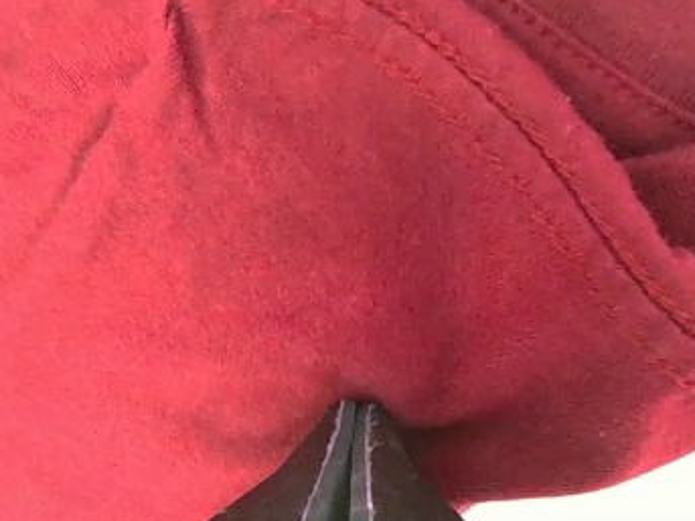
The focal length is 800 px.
[request] What's the front-to-back distance from the spot at pixel (383, 43) to the spot at pixel (199, 507), relative to the camera? (in centimetres) Roughly is fine.
[reply] 5cm.
[request] From the spot at pixel (39, 151), how far is the spot at pixel (252, 33)? (in centimetres) Roughly is fine.
[reply] 4cm.
[request] Find the depth of the spot at pixel (242, 106). (in centimetres) Roughly is fine.
[reply] 12cm.
[request] Distance of the spot at pixel (252, 33) from the lens? (in centimetres) Roughly is fine.
[reply] 12cm.
